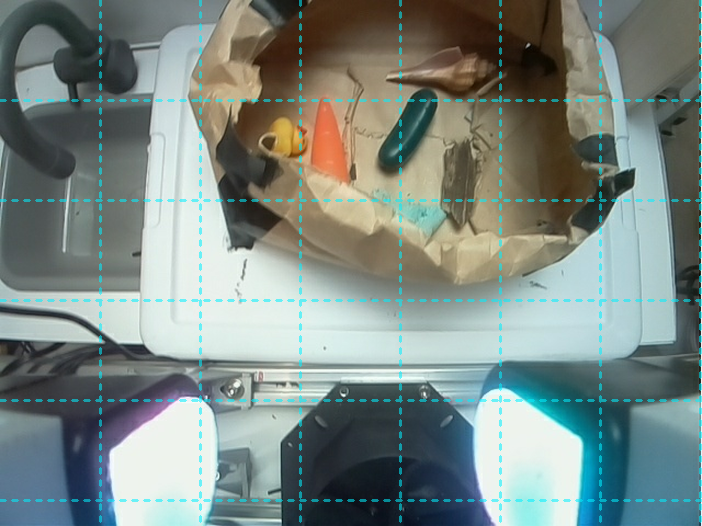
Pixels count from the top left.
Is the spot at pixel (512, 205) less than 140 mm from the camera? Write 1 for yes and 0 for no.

0

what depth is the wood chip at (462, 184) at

298 mm

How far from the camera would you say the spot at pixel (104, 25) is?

310 mm

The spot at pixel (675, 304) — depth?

286 mm

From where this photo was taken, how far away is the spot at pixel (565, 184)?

282 mm

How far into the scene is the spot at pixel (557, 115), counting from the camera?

289 mm

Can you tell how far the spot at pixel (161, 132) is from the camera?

310 mm

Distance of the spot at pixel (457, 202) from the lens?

297 mm

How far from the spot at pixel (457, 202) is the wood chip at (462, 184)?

16 mm

